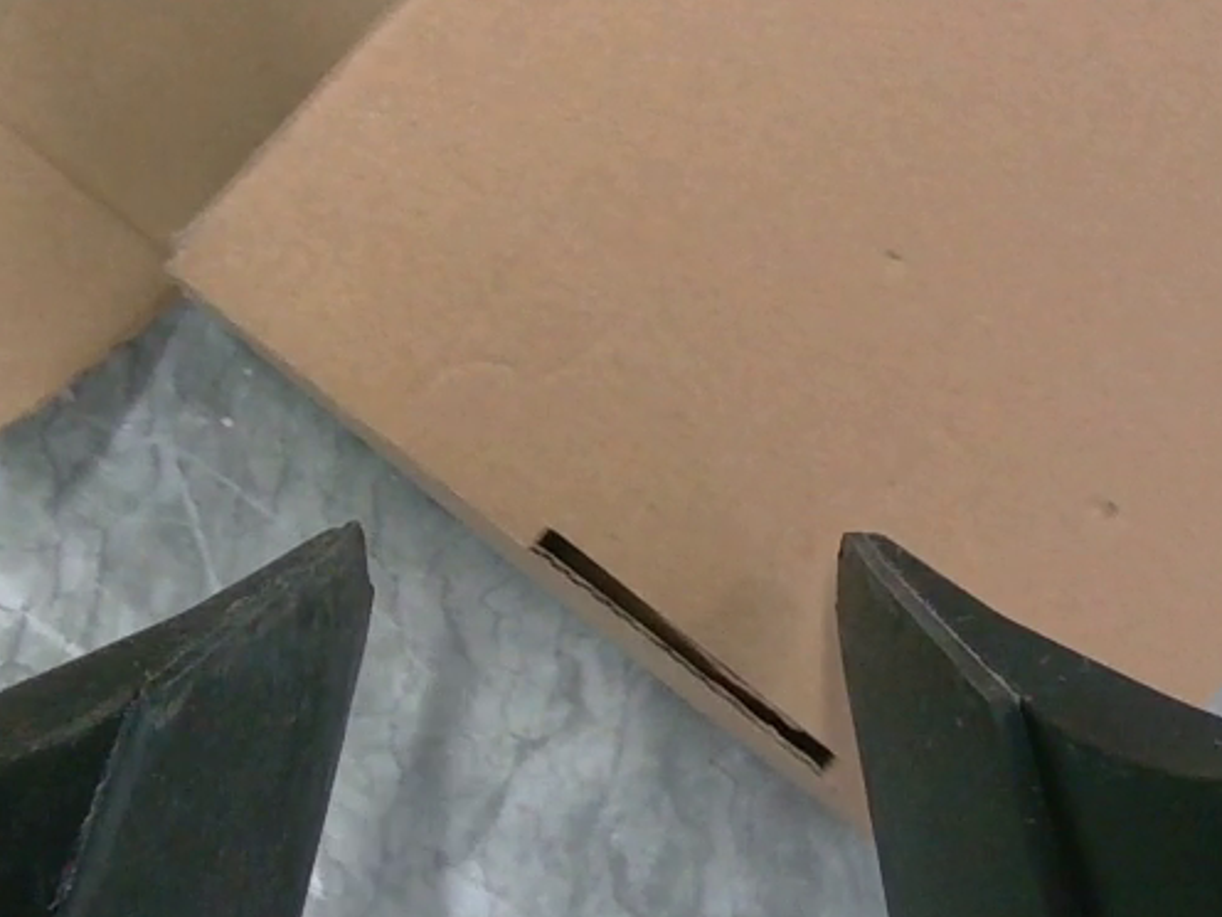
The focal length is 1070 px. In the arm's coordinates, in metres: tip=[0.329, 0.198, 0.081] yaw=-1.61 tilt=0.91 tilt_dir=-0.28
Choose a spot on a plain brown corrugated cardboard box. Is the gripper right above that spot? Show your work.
Plain brown corrugated cardboard box: at (910, 191)
Spot straight below the gripper: (598, 563)
Offset right in the image ≈ 0.051 m
Offset up in the image ≈ 0.057 m
Image right, in the arm's axes = (cos(yaw), sin(yaw)) = (cos(-1.61), sin(-1.61)) = (-0.039, -0.999)
Image up, in the arm's axes = (-sin(yaw), cos(yaw)) = (0.999, -0.039)
Move = offset right × image right + offset up × image up = 0.051 × (-0.039, -0.999) + 0.057 × (0.999, -0.039) = (0.055, -0.053) m
Goal = tip + move = (0.329, 0.198) + (0.055, -0.053) = (0.384, 0.145) m
Distance to move = √(0.055² + (-0.053)²) = 0.076 m
Lined up (within 0.02 m)? 0.076 ≥ 0.02, so no
